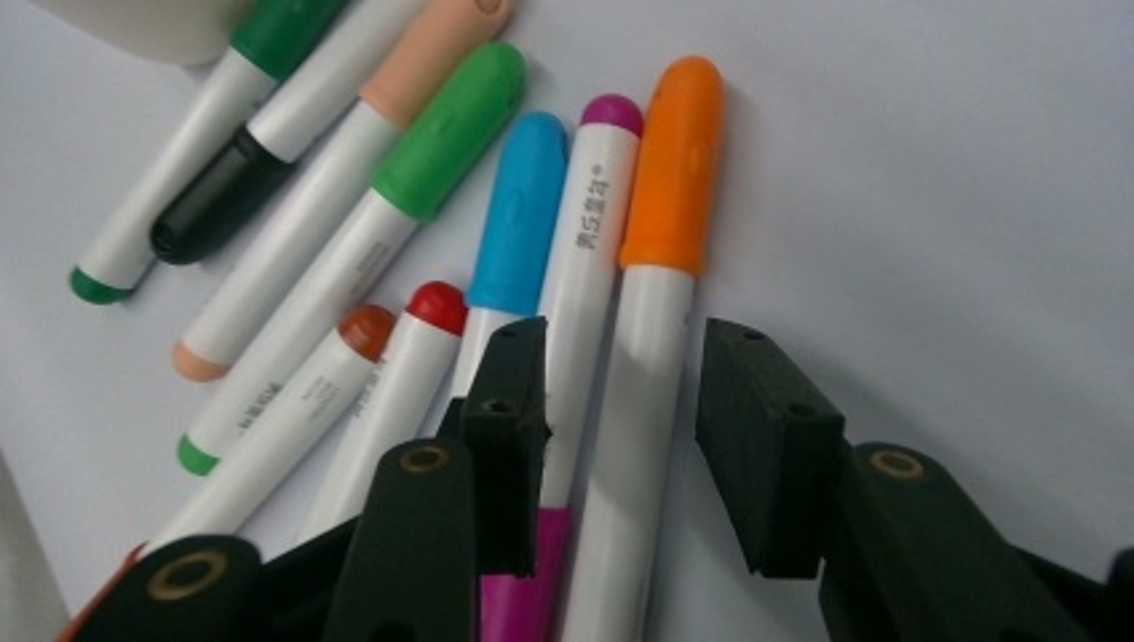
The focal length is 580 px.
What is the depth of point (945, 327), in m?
0.110
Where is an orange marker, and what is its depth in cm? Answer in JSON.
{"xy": [669, 188], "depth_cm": 12.0}
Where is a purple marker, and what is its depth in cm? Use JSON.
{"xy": [589, 242], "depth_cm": 12.5}
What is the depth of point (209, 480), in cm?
14.9
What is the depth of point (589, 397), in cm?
12.9
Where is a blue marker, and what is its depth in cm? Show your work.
Location: (514, 228)
Edge pixels: (480, 251), (546, 264)
Apparent size = √((546 - 480)² + (264 - 251)²) = 67 px
Real size ≈ 1.5 cm
Depth = focal length · real size / apparent size = 580 · 1.5 / 67 = 13.0 cm
